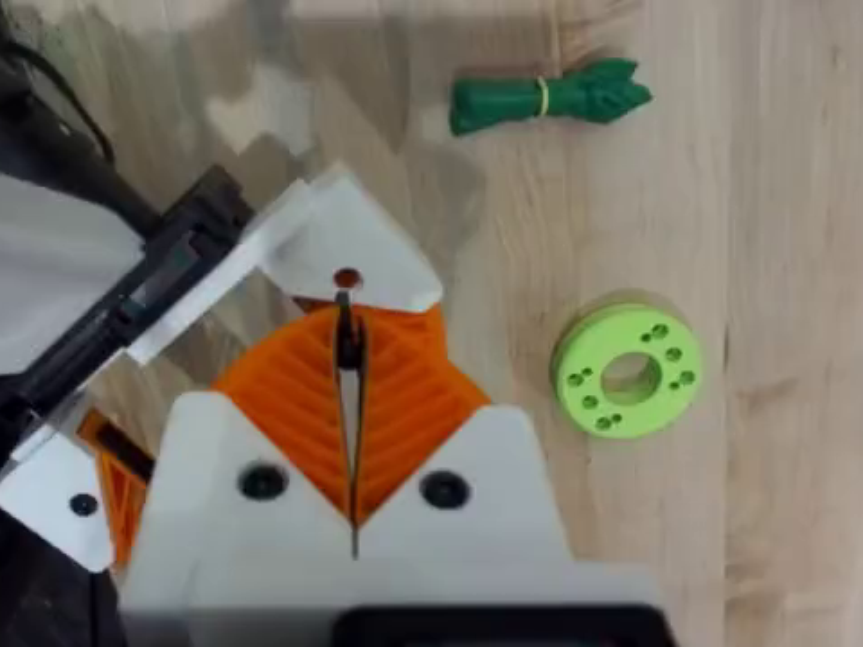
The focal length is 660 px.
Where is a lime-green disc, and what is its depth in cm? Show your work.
Position in the image: (626, 407)
Edge pixels: (552, 371), (700, 371)
Apparent size = 700 - 552 = 148 px
Real size ≈ 9.0 cm
Distance = focal length × real size / apparent size = 660 × 9.0 / 148 = 40.1 cm
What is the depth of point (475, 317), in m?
0.412
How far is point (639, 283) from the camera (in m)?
0.404
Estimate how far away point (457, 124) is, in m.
0.353
